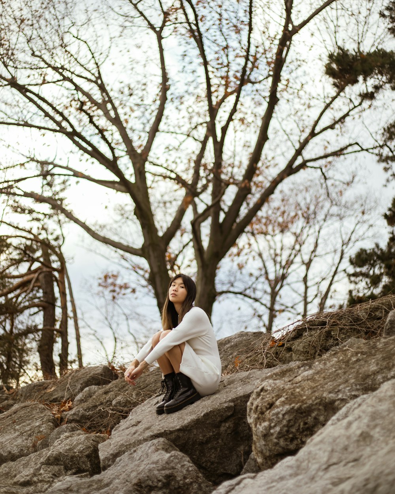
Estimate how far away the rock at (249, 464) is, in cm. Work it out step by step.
Edges: (252, 452), (241, 474)
Real size ~ 19.7 cm
Size in pixels = sqrt((252 - 241)**2 + (474 - 452)**2) = 25 px
Focal length ~ 520 px
Depth = focal length * real size / size in pixels = 520 * 19.7 / 25 = 409.8 cm
